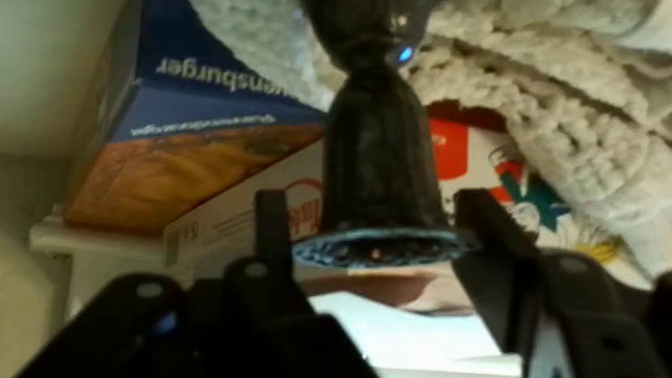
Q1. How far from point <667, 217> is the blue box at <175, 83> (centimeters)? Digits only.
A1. 18

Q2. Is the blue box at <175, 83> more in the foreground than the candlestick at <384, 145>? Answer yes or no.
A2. No

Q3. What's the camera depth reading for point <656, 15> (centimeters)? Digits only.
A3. 21

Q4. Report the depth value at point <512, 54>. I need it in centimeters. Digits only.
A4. 24

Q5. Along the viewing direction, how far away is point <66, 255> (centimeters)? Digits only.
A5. 48

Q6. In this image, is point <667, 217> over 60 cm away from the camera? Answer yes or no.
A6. No

